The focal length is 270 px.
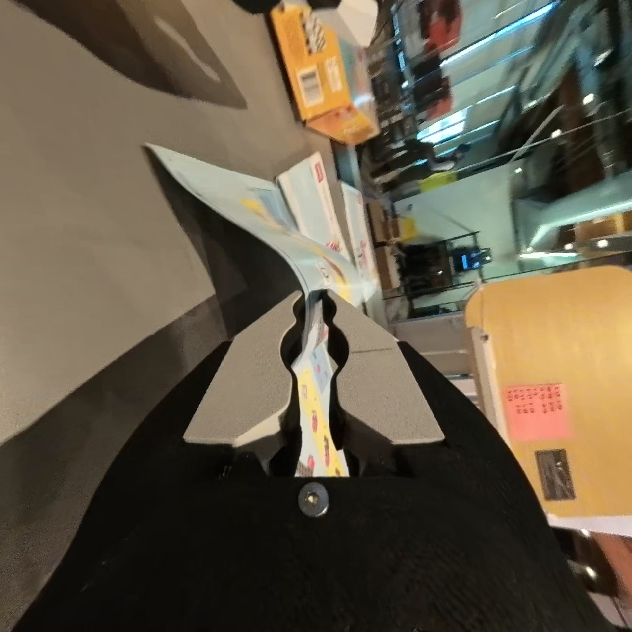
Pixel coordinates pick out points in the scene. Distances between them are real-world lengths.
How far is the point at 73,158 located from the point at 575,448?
1.927ft

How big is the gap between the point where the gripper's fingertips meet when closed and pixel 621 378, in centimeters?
48.1

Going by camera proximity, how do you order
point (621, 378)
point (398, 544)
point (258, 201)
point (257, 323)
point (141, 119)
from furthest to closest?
point (621, 378) > point (258, 201) > point (141, 119) > point (257, 323) > point (398, 544)

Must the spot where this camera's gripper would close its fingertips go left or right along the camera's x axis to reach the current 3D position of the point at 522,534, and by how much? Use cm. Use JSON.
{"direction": "right", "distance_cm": 3.8}

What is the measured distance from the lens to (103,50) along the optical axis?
12.2cm

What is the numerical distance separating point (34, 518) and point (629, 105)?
4.401 meters

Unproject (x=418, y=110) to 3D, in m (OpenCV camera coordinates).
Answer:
(1.547, -3.096, 4.000)

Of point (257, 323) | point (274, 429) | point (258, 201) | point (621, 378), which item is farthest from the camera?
point (621, 378)

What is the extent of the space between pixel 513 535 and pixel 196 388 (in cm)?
7.9

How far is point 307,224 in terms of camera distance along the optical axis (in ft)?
0.942

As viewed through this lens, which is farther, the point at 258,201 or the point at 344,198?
the point at 344,198

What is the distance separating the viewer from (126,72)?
0.427ft

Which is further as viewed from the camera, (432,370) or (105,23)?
(105,23)

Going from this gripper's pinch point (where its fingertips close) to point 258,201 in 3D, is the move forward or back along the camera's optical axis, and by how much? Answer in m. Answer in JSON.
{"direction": "forward", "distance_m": 0.050}

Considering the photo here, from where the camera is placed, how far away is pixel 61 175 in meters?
0.101

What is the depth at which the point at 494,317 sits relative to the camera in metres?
0.393

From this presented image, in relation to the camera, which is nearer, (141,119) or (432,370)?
(432,370)

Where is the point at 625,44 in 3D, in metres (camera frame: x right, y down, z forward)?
(2.777, -2.434, 2.378)

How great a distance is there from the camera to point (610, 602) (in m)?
4.799

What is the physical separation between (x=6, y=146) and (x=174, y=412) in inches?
4.19

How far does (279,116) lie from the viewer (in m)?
0.270

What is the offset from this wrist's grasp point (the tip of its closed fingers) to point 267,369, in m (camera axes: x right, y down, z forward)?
(-0.015, 0.031, -0.069)

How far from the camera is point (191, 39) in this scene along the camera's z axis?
17.4 centimetres

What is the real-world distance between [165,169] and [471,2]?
5334 mm

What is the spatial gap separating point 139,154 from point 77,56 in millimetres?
38

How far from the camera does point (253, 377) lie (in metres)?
0.082

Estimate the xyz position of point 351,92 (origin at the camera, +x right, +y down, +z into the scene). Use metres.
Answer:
(0.041, -0.255, 0.303)
